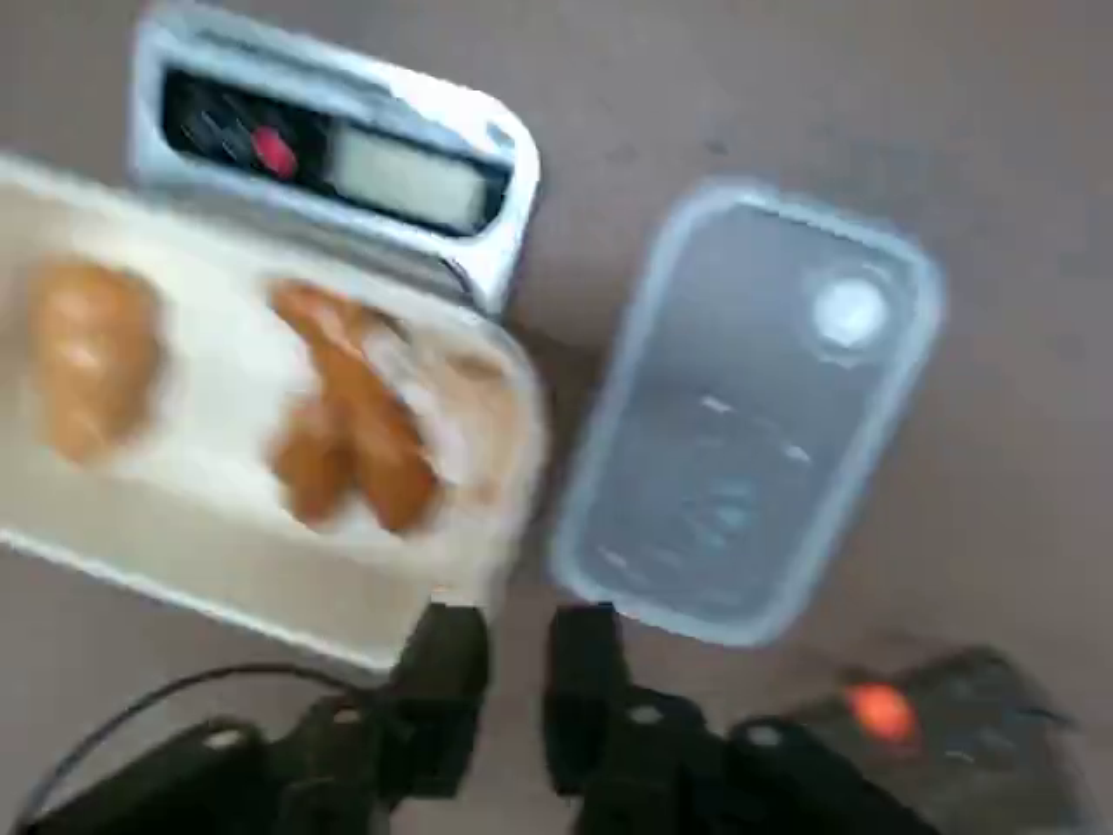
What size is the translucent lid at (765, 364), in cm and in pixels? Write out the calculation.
Physical span ≈ 19.3 cm
Edges: (658, 626), (829, 209)
Span in the image = √((829 − 658)² + (626 − 209)²) = 451 px
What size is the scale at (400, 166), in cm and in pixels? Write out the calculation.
Physical span ≈ 15.2 cm
Edges: (134, 73), (527, 219)
Span in the image = √((527 − 134)² + (219 − 73)²) = 419 px
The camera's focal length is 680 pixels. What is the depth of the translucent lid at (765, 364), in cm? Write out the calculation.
Distance = focal length × physical span / span in the image = 680 × 19.3 / 451 = 29.1 cm
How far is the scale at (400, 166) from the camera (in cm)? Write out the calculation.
Distance = focal length × physical span / span in the image = 680 × 15.2 / 419 = 24.7 cm
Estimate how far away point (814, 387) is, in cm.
27.5
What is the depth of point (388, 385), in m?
0.232
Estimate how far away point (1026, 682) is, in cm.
31.0
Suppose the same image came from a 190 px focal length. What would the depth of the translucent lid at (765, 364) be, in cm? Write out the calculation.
Distance = focal length × physical span / span in the image = 190 × 19.3 / 451 = 8.1 cm
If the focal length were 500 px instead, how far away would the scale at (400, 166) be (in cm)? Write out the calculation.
Distance = focal length × physical span / span in the image = 500 × 15.2 / 419 = 18.1 cm
